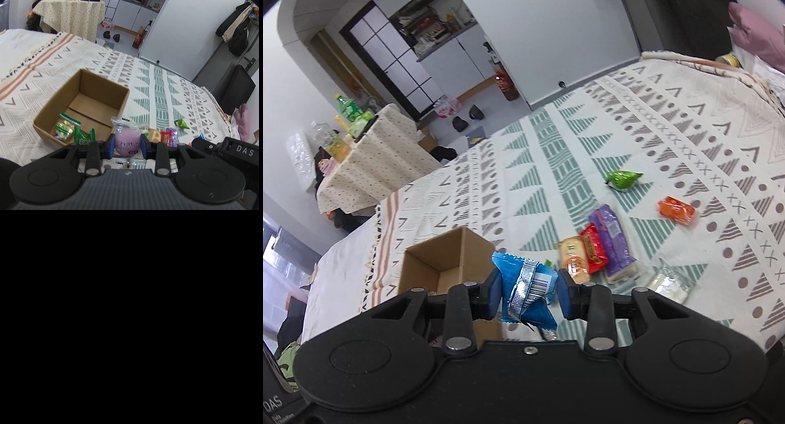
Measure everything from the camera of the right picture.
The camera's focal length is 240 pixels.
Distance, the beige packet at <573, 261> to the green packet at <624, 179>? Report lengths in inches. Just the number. 6.1
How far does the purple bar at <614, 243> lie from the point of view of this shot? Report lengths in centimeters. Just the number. 31.3
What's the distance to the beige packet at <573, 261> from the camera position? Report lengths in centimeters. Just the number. 33.2
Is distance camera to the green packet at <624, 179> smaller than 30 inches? yes
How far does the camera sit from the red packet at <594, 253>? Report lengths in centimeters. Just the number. 31.4
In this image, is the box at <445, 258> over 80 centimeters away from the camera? no
